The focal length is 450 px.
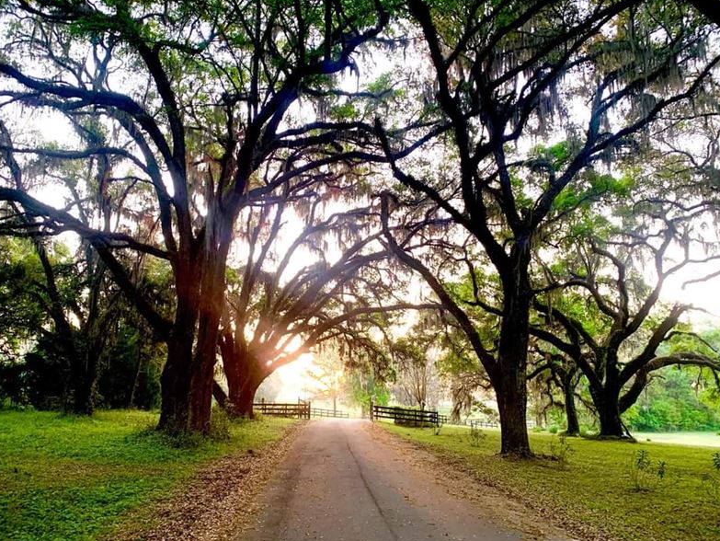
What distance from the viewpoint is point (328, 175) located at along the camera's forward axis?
45.5 ft

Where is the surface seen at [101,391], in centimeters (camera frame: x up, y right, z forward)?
(-589, -1259, 2171)

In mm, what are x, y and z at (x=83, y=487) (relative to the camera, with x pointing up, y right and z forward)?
(-2921, -3735, 6017)

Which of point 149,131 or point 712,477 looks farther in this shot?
point 149,131

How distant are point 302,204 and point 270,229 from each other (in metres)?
3.00

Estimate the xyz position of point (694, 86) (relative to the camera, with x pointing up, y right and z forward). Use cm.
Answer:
(370, 675, 896)

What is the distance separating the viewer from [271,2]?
28.3 feet

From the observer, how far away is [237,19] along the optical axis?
932 cm

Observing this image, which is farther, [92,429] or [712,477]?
[92,429]

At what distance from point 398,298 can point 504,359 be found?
27.5 feet

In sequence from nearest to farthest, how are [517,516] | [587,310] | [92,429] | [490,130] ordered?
[517,516]
[490,130]
[92,429]
[587,310]

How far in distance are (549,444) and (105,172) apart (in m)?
16.1

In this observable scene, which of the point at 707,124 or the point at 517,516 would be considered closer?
the point at 517,516

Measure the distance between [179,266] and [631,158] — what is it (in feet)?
39.4

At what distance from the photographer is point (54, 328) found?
1869 cm

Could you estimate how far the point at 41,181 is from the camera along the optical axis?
1364cm

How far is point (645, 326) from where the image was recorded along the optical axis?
20978 mm

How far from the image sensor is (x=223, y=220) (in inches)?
464

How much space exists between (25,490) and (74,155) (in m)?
7.38

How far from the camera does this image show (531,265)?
637 inches

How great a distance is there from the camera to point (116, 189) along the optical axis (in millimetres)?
15877

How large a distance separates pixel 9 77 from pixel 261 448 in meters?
10.4

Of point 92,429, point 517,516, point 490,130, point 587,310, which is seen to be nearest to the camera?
point 517,516
